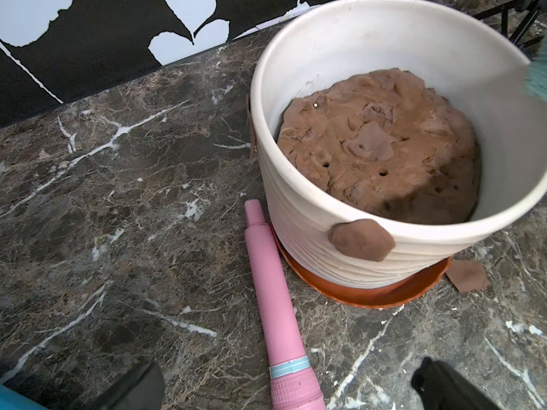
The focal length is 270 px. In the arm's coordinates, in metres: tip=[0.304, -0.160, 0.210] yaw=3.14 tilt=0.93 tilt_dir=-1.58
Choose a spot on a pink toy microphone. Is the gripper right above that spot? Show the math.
Pink toy microphone: at (298, 396)
Spot straight below the gripper: (287, 366)
Error right in the image ≈ 0.008 m
Error up in the image ≈ -0.021 m
Image right, in the arm's axes = (cos(yaw), sin(yaw)) = (cos(3.14), sin(3.14)) = (-1.000, 0.002)
Image up, in the arm's axes = (-sin(yaw), cos(yaw)) = (-0.002, -1.000)
Move = error right * image right + error up * image up = 0.008 * (-1.000, 0.002) + (-0.021) * (-0.002, -1.000) = (-0.008, 0.021) m
Target = tip + move = (0.304, -0.160) + (-0.008, 0.021) = (0.296, -0.139) m
Length of the move = sqrt((-0.008)^2 + 0.021^2) = 0.022 m
Lined up (within 0.02 m)? 0.022 >= 0.02, so no
